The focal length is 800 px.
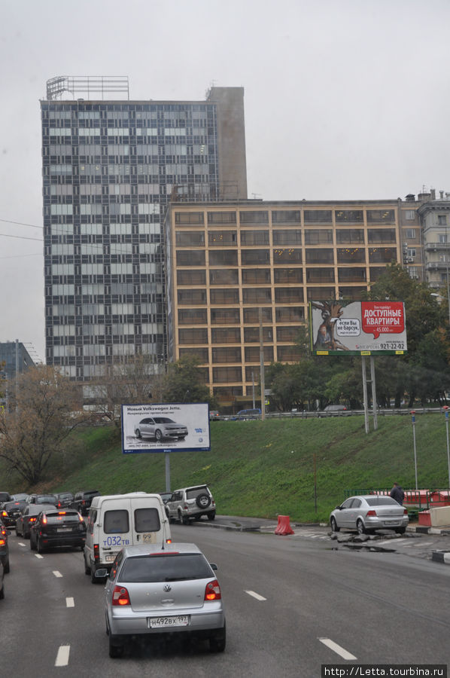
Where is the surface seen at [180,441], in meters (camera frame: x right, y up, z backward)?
(-2.81, -6.51, -51.25)

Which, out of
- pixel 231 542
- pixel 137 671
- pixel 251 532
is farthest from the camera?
pixel 251 532

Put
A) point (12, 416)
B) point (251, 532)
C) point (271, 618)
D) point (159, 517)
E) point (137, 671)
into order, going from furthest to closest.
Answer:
point (12, 416), point (251, 532), point (159, 517), point (271, 618), point (137, 671)

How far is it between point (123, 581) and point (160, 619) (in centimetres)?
69

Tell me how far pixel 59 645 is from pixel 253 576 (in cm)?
767

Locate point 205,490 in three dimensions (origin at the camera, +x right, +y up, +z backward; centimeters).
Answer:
(-103, -785, -4153)

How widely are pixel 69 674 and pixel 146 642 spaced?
1631mm

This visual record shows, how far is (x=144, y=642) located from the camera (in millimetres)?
10438

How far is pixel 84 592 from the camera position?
1647cm

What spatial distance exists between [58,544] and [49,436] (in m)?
52.2

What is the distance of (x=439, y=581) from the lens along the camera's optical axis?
16062 mm

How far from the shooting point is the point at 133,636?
9742 millimetres

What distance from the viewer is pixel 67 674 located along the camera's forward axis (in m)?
8.98

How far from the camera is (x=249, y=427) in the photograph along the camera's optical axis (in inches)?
2648

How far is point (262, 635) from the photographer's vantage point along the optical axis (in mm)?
10836

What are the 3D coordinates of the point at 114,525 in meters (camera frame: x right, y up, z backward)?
(-2.53, -4.24, -18.28)

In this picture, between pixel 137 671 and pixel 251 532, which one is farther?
pixel 251 532

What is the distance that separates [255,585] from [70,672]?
760 centimetres

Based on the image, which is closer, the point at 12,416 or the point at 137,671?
the point at 137,671

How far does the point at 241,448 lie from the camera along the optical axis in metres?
62.0

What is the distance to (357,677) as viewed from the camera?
824 centimetres

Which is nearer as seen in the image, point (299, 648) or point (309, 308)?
point (299, 648)

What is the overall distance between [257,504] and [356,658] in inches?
1450
